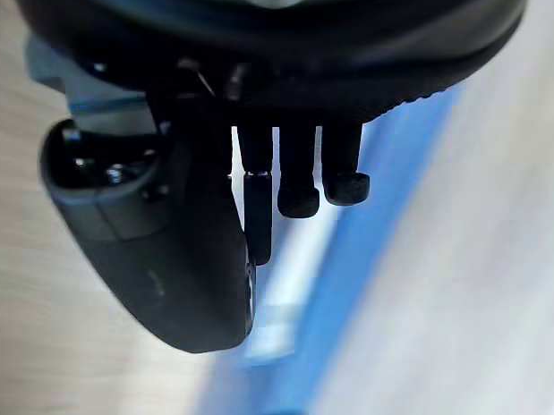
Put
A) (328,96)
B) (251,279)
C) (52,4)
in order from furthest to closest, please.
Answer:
(251,279) > (328,96) > (52,4)

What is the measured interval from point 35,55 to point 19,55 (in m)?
0.31

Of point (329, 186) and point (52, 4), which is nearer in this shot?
point (52, 4)

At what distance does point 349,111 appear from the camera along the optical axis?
69 mm

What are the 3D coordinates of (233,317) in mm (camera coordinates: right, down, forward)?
(-12, 31, 77)

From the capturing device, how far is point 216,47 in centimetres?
4.4

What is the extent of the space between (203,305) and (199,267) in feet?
0.04

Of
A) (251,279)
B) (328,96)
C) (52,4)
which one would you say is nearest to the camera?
(52,4)

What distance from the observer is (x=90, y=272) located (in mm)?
348

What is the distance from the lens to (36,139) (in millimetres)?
282

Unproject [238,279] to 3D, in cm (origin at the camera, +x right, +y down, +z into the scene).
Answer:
(-1.1, 2.0, 7.5)

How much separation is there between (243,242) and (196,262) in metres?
0.03

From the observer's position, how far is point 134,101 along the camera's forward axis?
0.05 meters

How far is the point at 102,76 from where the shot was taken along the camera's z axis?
4.6 cm

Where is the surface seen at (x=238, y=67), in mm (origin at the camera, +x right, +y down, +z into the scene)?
(-7, -25, 49)

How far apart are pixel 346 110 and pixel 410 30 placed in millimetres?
25

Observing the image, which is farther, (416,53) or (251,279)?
(251,279)

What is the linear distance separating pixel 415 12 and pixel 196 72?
0.124 feet

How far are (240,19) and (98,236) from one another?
0.04 meters

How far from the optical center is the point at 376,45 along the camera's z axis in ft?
0.15

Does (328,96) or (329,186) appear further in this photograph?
(329,186)

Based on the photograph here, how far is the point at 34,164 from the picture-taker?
0.29 metres

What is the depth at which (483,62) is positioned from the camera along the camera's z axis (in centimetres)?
6.0
